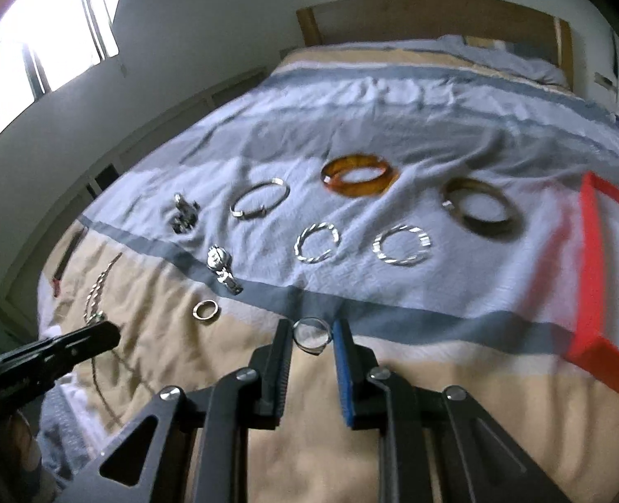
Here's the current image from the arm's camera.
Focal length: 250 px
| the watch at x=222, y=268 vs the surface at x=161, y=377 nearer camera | the surface at x=161, y=377 |
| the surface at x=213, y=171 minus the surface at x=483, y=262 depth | 21.9 cm |
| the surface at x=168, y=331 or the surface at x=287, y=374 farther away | the surface at x=168, y=331 |
